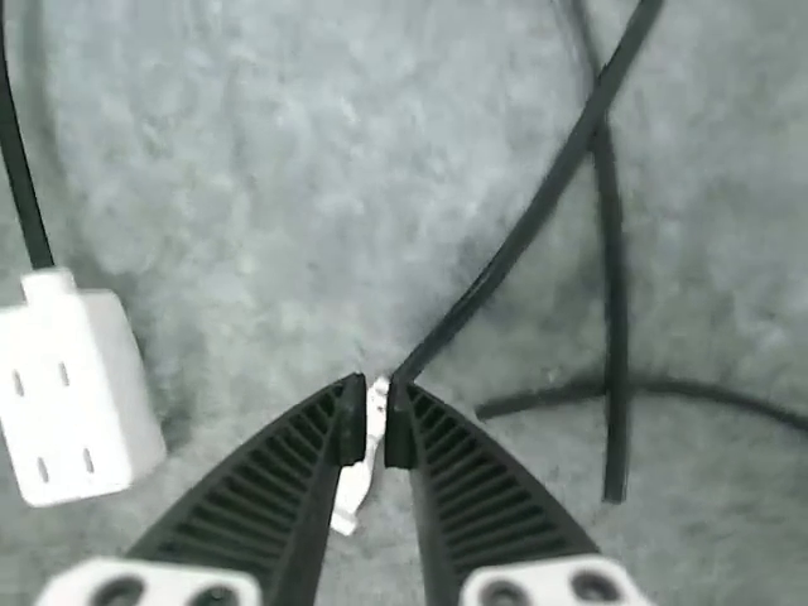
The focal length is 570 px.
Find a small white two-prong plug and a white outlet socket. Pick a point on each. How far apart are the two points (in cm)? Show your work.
Small white two-prong plug: pixel (355, 485), depth ~ 15.4 cm
White outlet socket: pixel (70, 393), depth ~ 13.6 cm
Gap across the image ~ 7.1 cm
Depth gap = 15.4 - 13.6 = 1.8 cm
Straight-line distance = sqrt(gap across the image**2 + depth gap**2) = sqrt(7.1**2 + 1.8**2) = 7.3 cm
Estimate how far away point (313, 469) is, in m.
0.098
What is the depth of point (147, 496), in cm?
15.7
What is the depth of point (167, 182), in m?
0.153
